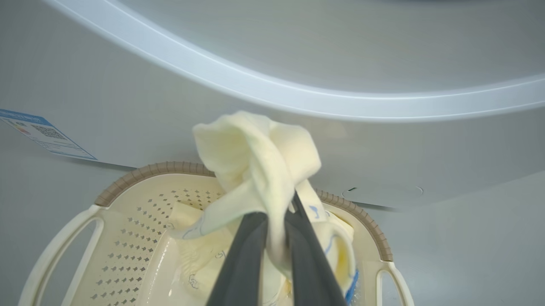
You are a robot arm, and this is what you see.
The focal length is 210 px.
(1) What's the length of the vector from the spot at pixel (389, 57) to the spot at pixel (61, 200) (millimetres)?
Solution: Roughly 414 mm
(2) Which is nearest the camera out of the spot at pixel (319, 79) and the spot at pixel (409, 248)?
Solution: The spot at pixel (319, 79)
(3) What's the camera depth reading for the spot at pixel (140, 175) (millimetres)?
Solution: Roughly 188 mm
